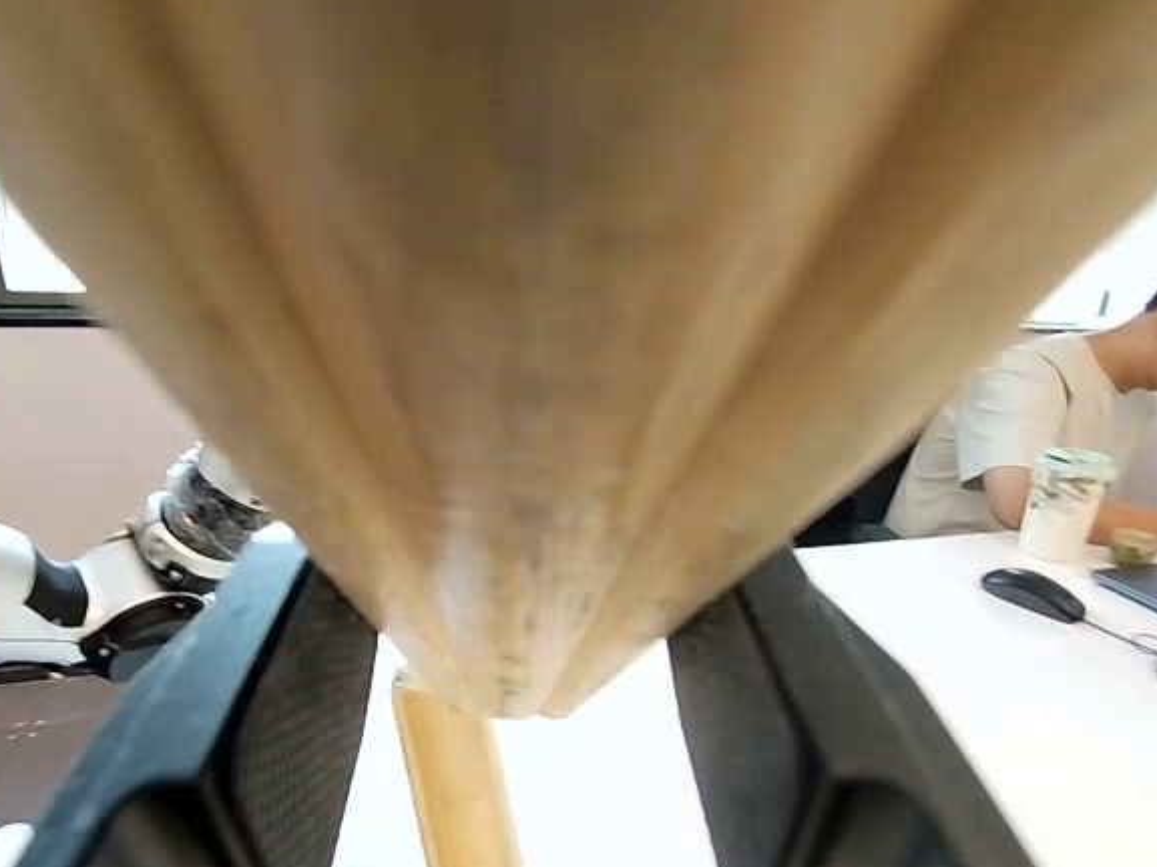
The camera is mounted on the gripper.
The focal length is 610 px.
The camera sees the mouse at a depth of six hundred seventy-five millimetres.
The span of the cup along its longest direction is one hundred fifty millimetres.
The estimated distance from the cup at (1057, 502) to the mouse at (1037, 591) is one hundred seventy-one millimetres.
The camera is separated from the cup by seven hundred seventy-four millimetres.
